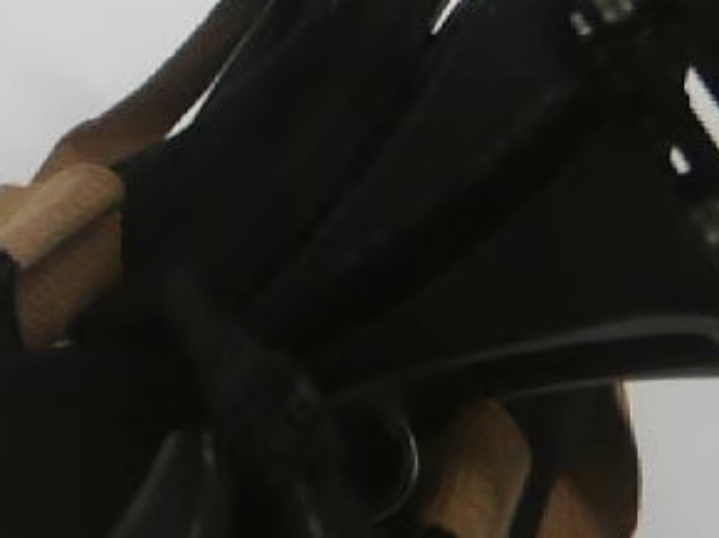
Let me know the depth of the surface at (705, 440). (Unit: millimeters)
406 millimeters

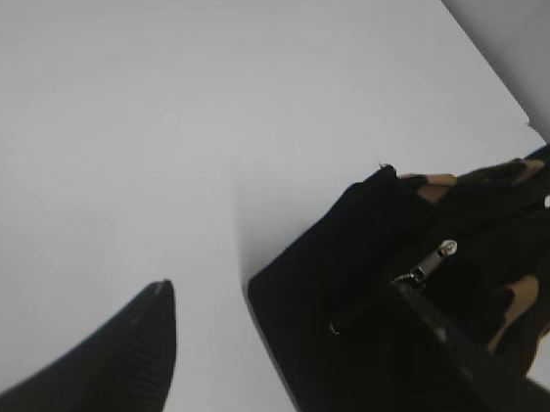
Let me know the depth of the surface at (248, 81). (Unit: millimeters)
542 millimeters

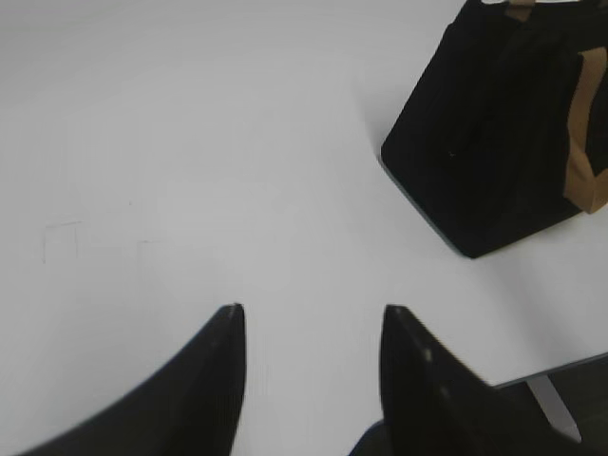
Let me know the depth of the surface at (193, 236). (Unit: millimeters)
369 millimeters

